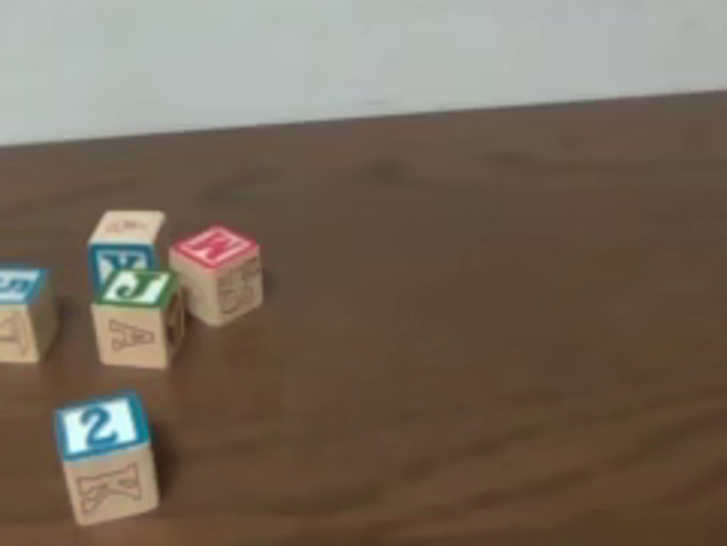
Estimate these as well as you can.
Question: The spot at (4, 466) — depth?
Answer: about 0.35m

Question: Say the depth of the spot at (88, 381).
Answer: about 0.39m

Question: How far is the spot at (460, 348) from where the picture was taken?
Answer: about 0.41m

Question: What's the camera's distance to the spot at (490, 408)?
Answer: about 0.38m

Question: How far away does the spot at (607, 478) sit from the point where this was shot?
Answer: about 0.35m

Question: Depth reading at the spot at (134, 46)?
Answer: about 0.58m

